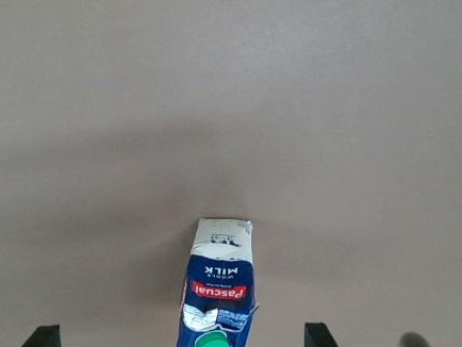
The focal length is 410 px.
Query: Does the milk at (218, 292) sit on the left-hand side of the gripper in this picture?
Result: no
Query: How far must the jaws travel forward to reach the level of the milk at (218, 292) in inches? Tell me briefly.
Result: Around 10 inches to go.
